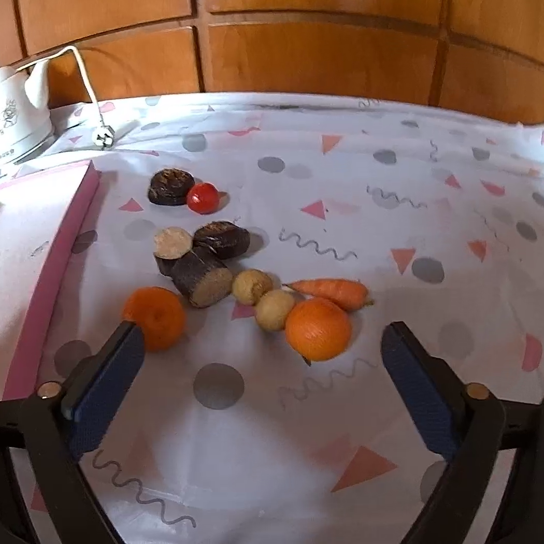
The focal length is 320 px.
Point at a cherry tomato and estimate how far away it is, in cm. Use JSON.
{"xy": [204, 199], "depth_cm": 28.3}
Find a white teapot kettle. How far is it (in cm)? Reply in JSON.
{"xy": [8, 108], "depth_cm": 35.0}
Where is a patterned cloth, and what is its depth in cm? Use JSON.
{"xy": [471, 227], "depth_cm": 26.8}
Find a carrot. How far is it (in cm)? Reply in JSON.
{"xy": [347, 295], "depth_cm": 20.3}
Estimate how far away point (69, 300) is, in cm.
21.1
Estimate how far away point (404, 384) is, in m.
0.09
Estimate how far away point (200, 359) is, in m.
0.18
